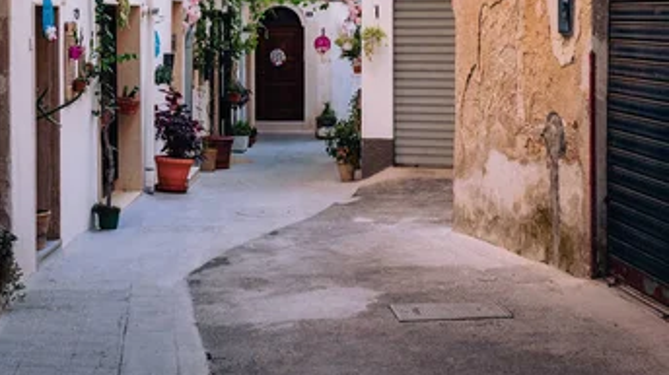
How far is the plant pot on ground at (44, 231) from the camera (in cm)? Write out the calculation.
Endpoints: (42, 211), (42, 250)
Actual size: about 34.3 cm
Apparent size = 250 - 211 = 39 px
Focal length: about 1150 px
Distance from the camera = focal length * actual size / apparent size = 1150 * 34.3 / 39 = 1011.4 cm
